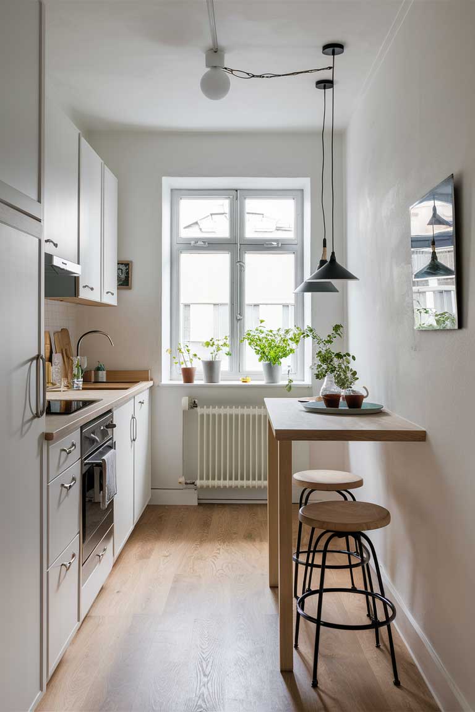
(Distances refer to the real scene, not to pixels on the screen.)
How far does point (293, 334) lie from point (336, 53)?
2.03m

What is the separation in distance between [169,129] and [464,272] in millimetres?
2921

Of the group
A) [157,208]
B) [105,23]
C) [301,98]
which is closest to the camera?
[105,23]

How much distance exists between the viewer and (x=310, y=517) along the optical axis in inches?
81.5

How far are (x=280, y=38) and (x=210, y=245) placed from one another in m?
1.89

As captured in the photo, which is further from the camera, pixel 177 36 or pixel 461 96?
pixel 177 36

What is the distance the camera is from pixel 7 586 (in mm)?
1582

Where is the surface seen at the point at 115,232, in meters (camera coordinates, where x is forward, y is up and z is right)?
(3.98, 0.90, -0.89)

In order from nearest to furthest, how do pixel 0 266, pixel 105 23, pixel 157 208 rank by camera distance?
1. pixel 0 266
2. pixel 105 23
3. pixel 157 208

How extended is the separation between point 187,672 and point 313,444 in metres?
2.28

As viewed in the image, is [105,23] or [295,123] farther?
[295,123]

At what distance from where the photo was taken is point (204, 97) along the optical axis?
3.43 meters

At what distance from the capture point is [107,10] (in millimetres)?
2514

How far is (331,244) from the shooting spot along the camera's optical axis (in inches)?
160

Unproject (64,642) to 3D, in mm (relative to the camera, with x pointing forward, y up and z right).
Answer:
(2084, -1095, -660)

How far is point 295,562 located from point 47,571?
3.71 ft

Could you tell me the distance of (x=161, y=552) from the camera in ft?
10.4

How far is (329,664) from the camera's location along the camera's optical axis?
210 centimetres

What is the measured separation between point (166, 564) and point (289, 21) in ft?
9.35

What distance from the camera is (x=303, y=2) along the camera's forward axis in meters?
2.45

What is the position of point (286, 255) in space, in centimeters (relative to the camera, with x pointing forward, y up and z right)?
(443, 82, 39)

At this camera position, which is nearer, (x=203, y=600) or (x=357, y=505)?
(x=357, y=505)

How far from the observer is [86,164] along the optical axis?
321 centimetres
